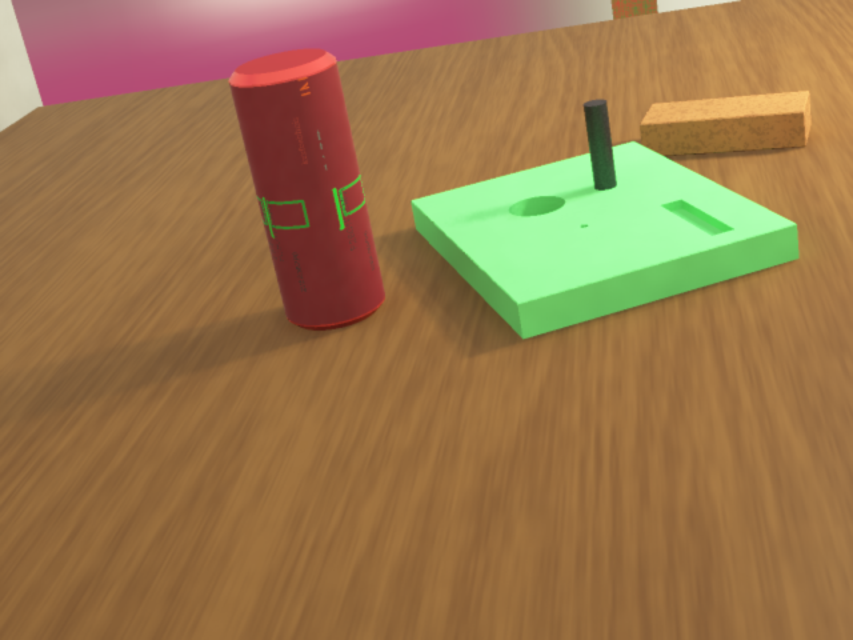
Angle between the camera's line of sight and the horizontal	23 deg
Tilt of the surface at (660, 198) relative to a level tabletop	1 deg
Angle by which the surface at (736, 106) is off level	0 deg
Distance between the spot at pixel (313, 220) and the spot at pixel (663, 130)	11.0 inches
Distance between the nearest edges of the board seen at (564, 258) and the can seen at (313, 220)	1.7 inches
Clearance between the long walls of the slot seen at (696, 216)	0.5 inches
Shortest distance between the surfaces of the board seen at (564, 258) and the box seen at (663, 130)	0.8 inches
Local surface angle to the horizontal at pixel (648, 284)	90 deg
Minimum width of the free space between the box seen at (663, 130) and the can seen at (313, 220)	8.9 inches
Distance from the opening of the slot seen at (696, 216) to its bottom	0.2 inches
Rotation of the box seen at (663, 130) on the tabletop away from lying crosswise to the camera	19 deg
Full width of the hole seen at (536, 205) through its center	1.3 inches
